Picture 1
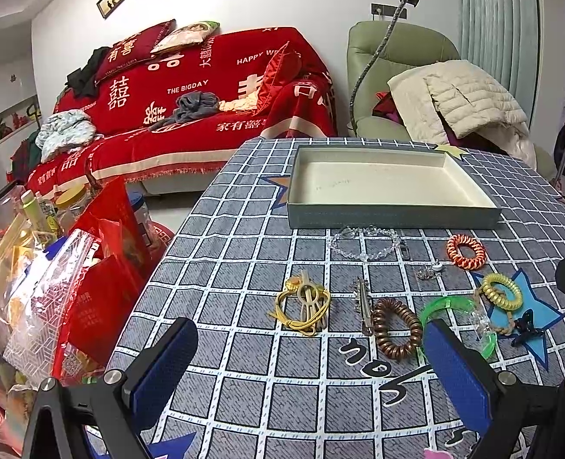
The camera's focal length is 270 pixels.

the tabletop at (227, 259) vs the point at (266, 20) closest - The tabletop at (227, 259).
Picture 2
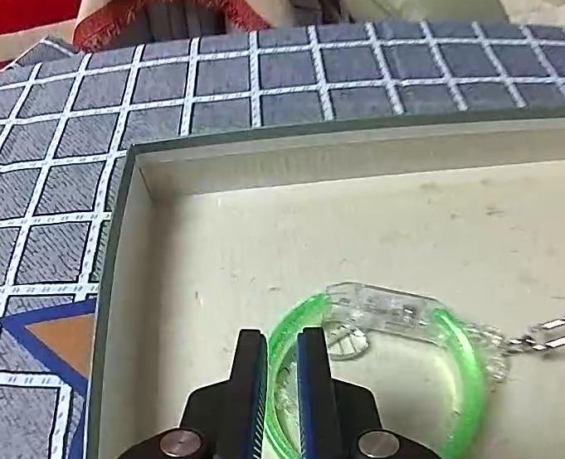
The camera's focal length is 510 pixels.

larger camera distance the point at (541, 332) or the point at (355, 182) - The point at (355, 182).
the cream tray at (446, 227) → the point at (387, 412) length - 8.9 centimeters.
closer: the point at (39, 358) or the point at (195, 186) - The point at (39, 358).
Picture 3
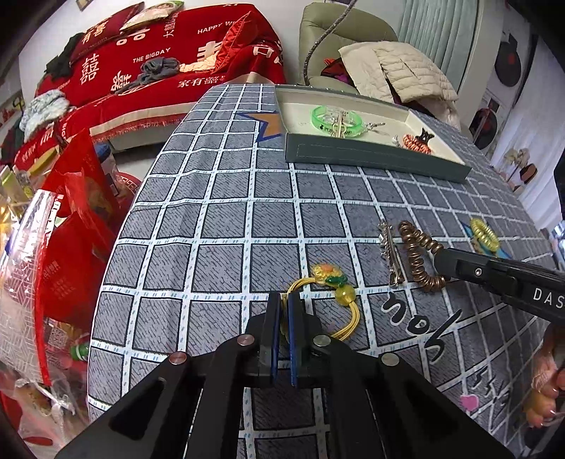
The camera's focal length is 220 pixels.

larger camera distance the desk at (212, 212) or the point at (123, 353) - The desk at (212, 212).
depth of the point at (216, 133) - 24.9 centimeters.
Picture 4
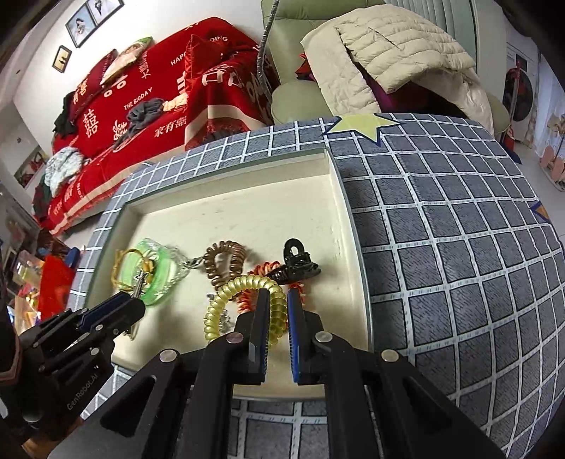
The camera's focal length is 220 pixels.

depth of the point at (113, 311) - 12.6 centimeters.
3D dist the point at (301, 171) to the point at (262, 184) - 4.8 centimeters.
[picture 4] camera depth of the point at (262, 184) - 23.9 centimeters.
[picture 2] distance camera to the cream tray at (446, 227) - 21.7 centimeters.
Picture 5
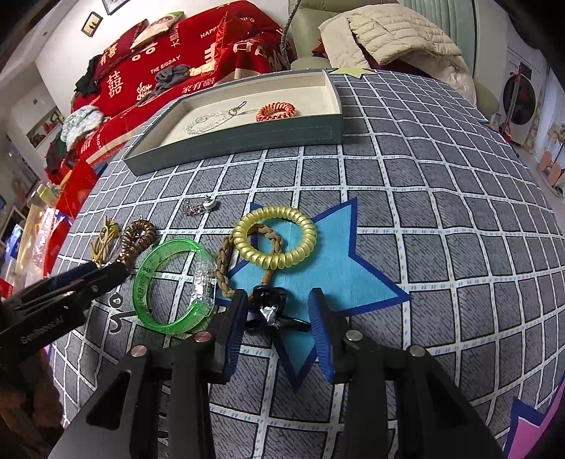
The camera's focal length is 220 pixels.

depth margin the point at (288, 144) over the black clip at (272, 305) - 9.4 centimeters.
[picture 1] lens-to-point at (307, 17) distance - 142.0 centimeters.
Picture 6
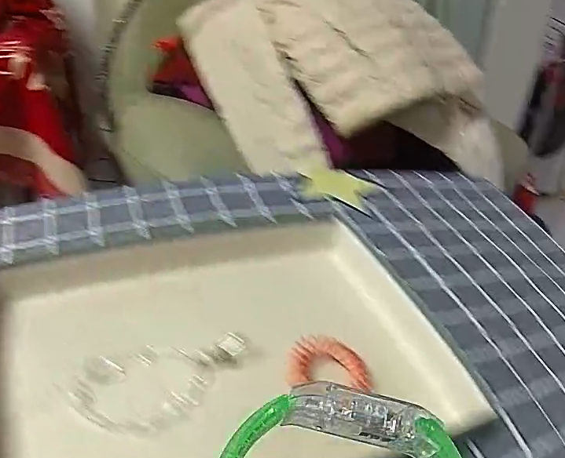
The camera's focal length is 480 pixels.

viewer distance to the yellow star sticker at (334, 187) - 53.0 centimeters.
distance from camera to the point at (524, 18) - 129.6 centimeters.
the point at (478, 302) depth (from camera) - 39.9 centimeters.
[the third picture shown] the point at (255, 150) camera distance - 22.8 centimeters.
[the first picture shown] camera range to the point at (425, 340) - 9.6 centimeters.
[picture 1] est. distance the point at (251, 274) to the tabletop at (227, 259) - 3.9 centimeters.
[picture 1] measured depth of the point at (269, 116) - 102.3 centimeters.
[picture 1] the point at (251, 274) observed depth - 27.1 centimeters.
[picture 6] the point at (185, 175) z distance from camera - 67.4 centimeters.
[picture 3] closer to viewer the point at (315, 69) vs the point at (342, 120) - The point at (342, 120).
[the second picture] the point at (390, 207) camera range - 22.6 centimeters.
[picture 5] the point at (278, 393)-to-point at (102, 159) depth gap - 110.4 centimeters.
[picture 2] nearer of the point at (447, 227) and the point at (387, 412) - The point at (387, 412).
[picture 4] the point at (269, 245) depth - 19.3 centimeters.
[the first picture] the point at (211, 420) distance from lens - 15.3 centimeters.
